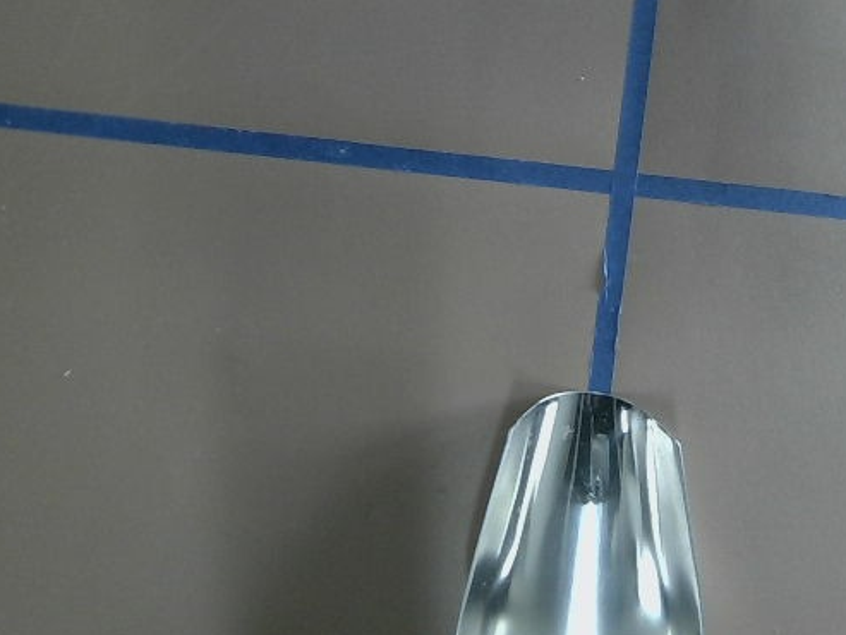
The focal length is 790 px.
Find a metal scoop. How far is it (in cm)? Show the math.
Position in the image: (580, 613)
Edge pixels: (476, 552), (692, 552)
Size in pixels = 692 - 476 = 216 px
Actual size: about 8.9 cm
Distance from the camera = focal length * actual size / size in pixels = 790 * 8.9 / 216 = 32.6 cm
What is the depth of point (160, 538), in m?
0.340
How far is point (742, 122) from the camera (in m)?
0.334
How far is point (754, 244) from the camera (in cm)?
33.7
